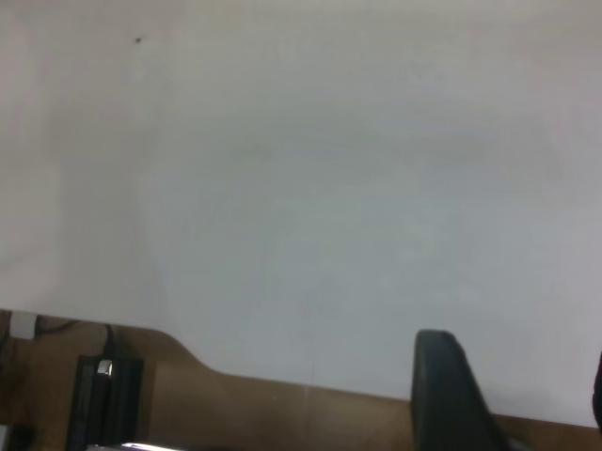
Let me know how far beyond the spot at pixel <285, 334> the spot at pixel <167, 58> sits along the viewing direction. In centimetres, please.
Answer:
~7.6 cm
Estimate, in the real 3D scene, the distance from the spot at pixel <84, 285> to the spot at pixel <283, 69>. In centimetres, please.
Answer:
~24.0 cm
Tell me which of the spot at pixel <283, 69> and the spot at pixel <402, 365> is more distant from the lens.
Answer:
The spot at pixel <283, 69>
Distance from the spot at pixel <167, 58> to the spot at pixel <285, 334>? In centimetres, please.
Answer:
~26.0 cm
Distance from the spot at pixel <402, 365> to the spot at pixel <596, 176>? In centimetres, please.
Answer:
~19.9 cm
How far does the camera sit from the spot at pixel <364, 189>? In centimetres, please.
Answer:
~44.4 cm
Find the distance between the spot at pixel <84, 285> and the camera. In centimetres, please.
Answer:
~45.6 cm
